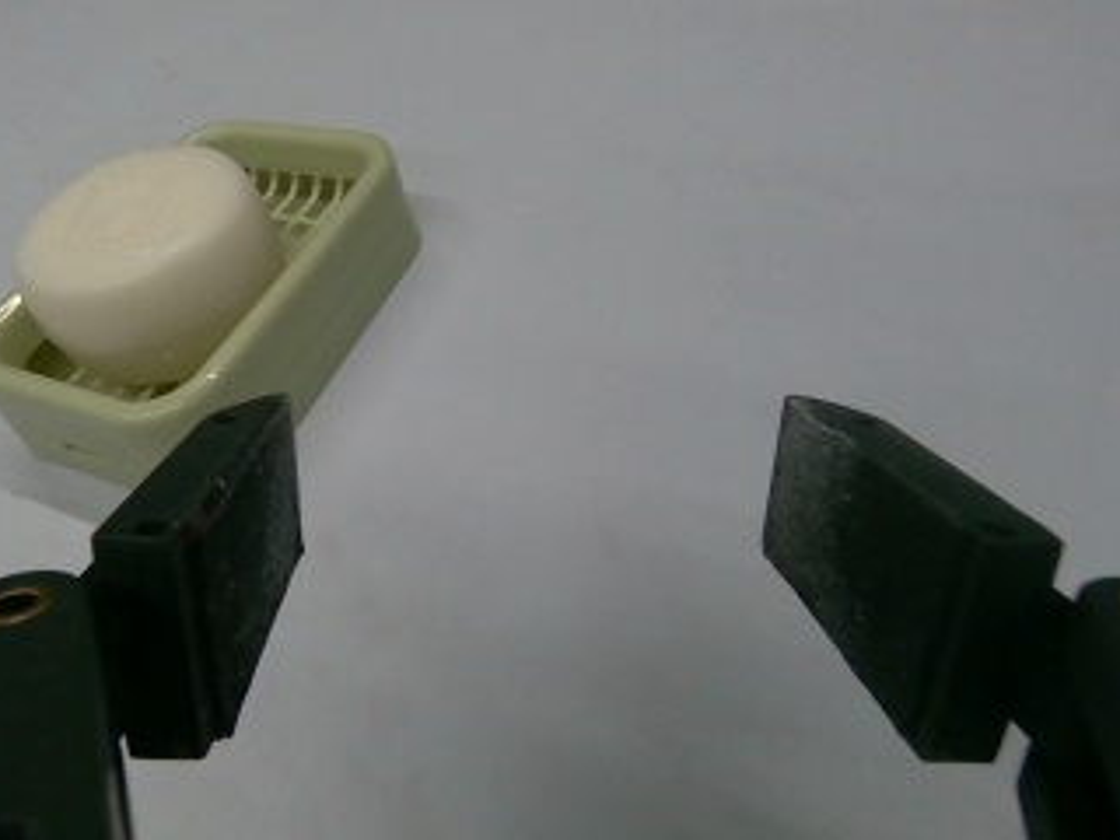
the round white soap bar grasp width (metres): 0.063
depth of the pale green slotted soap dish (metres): 0.209
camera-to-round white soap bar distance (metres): 0.179
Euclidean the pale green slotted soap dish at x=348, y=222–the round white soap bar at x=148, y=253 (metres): 0.054
